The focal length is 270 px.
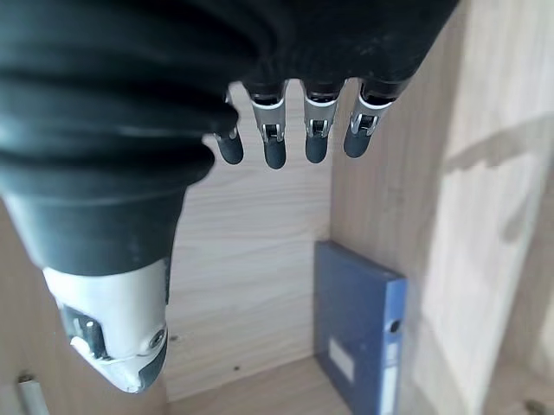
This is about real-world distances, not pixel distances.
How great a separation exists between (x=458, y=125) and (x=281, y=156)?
25.0 cm

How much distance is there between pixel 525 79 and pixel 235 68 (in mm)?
332

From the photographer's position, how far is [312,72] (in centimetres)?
7.6

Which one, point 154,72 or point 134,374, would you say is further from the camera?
point 134,374

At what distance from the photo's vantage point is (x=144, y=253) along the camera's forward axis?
61 millimetres

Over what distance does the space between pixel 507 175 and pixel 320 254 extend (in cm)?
32.6

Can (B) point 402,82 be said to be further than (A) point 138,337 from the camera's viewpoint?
Yes

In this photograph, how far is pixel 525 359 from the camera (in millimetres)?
579

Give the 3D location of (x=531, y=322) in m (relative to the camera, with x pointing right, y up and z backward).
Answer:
(0.563, -0.217, -0.569)

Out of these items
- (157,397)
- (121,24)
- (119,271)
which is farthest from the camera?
(157,397)

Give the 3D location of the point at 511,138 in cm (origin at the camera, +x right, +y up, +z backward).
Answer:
(24.2, 7.9, -26.7)

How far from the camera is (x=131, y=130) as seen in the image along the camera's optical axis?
0.04m

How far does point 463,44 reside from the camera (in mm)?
296

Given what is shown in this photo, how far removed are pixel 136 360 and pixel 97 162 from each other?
0.06 meters

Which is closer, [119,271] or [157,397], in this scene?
[119,271]

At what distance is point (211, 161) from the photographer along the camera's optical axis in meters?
0.06

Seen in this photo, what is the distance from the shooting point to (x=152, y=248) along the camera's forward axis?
2.45 inches

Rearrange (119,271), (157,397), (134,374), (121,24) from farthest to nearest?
1. (157,397)
2. (134,374)
3. (119,271)
4. (121,24)

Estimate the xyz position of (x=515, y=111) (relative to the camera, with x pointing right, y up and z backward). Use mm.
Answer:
(242, 105, -261)

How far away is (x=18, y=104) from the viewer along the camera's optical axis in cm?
3.9

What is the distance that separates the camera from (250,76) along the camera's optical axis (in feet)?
0.22

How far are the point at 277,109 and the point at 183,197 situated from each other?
0.09 meters
